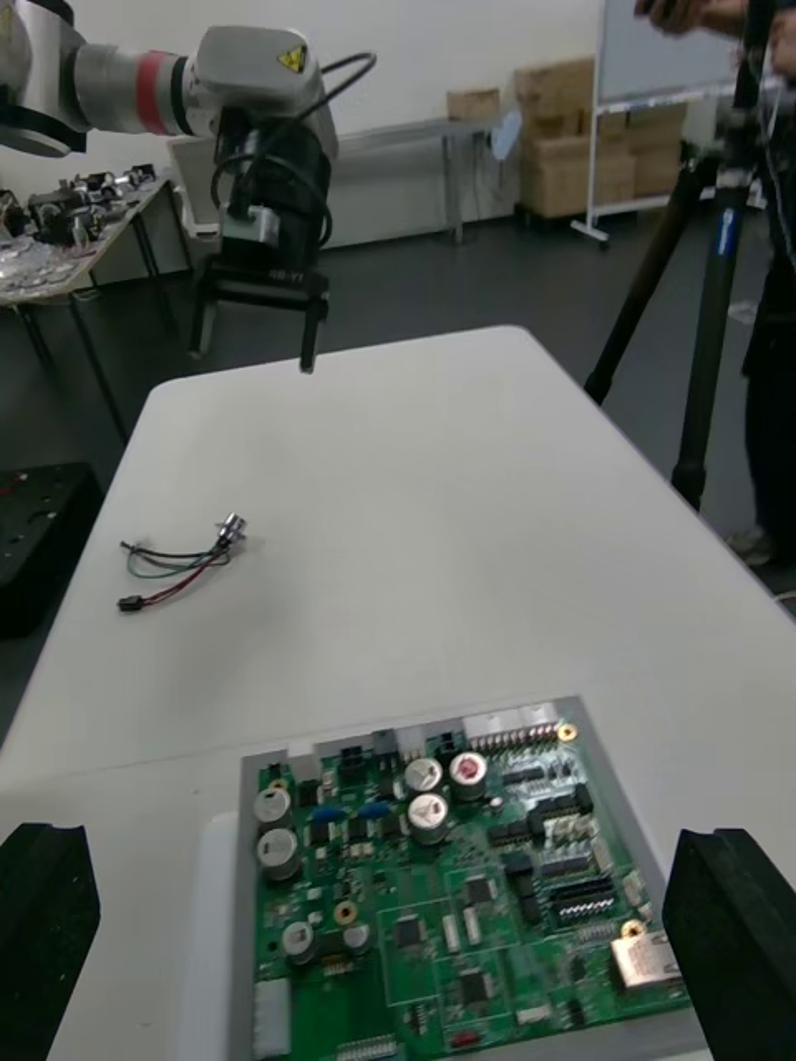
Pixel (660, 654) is 0 centimeters above the table.
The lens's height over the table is 44 centimeters.
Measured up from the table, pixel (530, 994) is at 14 centimeters.
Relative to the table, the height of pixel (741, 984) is 34 centimeters.
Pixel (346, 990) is 14 centimeters above the table.
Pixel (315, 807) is 14 centimeters above the table.
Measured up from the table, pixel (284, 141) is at 40 centimeters.
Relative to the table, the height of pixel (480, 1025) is 14 centimeters.
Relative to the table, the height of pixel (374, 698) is 0 centimeters.
